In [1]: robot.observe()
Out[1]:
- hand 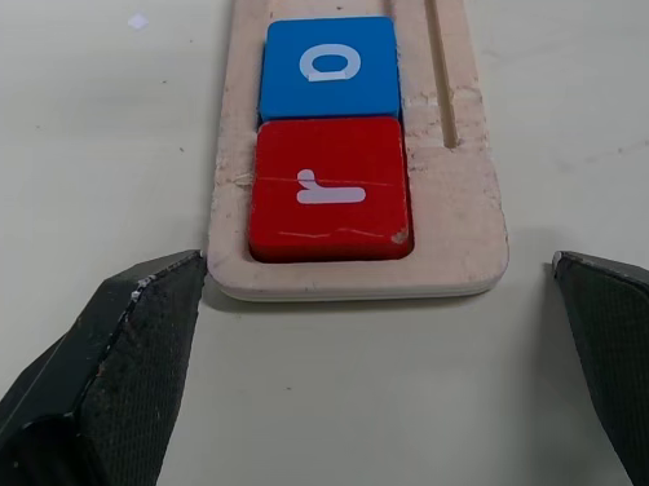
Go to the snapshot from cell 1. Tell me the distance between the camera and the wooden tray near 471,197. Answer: 10.1 cm.
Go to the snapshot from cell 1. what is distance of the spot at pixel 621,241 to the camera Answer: 9.7 cm.
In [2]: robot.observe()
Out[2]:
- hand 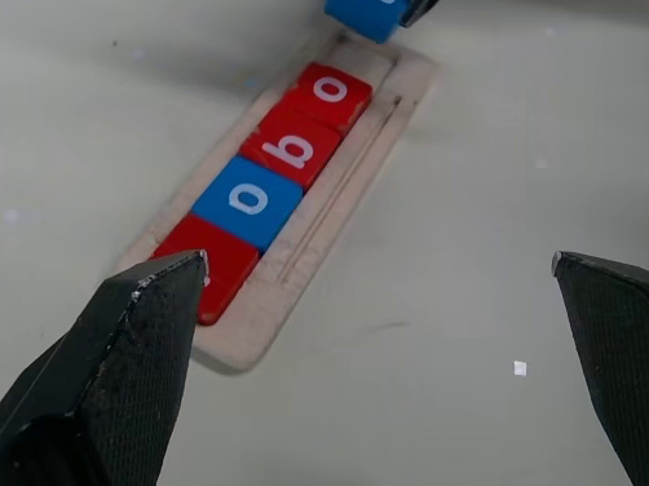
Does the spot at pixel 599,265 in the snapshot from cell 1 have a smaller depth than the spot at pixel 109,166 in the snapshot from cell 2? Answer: Yes.
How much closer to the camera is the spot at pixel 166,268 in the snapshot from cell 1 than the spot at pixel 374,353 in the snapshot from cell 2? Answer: 8.3 cm.
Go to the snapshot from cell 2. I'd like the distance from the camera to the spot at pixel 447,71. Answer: 23.7 cm.
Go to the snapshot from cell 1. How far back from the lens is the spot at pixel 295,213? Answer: 9.5 cm.
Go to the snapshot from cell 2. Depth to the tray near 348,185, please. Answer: 20.1 cm.
